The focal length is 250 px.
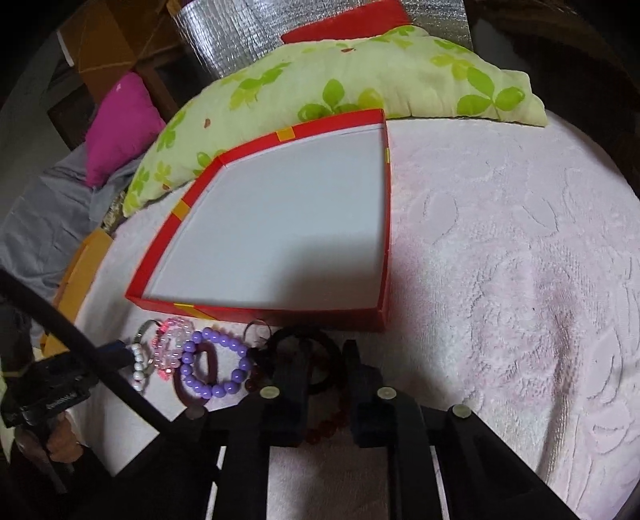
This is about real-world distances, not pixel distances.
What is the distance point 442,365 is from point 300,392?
0.274 ft

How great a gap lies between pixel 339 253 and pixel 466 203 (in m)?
0.116

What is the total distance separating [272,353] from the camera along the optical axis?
0.145 meters

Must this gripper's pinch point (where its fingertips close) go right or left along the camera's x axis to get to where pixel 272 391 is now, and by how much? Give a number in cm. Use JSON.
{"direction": "left", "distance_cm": 1.9}

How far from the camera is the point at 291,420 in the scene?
6.9 cm

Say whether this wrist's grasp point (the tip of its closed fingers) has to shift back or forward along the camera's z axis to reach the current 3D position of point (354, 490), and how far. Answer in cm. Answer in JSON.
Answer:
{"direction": "back", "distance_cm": 3.5}

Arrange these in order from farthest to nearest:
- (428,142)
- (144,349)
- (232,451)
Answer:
1. (428,142)
2. (144,349)
3. (232,451)

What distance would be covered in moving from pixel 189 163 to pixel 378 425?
1.563 ft

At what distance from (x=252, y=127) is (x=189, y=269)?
23.7cm

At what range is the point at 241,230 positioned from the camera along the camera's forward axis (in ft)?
0.756

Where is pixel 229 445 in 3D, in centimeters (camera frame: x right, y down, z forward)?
(-2.5, 4.4, 5.1)

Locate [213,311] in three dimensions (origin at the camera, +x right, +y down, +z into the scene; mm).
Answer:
(-77, 20, 157)

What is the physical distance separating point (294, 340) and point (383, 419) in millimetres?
89

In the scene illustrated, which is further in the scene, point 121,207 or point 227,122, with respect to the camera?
point 121,207

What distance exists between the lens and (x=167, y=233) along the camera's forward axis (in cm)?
26.7

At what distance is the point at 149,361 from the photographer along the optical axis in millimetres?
189

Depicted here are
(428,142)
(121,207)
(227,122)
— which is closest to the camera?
(428,142)

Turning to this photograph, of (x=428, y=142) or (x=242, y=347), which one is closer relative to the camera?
(x=242, y=347)

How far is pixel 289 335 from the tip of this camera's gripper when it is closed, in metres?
0.029

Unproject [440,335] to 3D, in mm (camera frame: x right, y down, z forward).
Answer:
(66, 31, 128)

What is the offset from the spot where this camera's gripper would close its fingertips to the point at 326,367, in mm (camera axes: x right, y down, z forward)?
(0, 13, 6)

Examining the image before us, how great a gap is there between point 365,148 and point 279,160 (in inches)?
4.49

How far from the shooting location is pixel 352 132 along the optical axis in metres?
0.272

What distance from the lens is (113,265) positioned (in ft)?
1.172

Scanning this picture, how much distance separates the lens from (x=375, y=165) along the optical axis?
0.729 ft

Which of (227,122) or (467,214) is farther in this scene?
(227,122)

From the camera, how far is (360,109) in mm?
268
